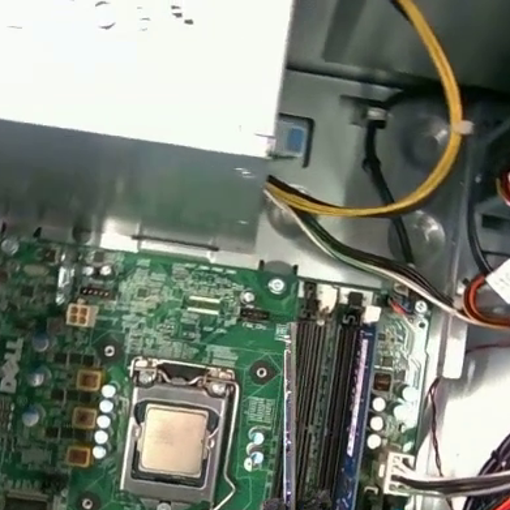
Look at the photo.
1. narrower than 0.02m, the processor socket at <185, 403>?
No
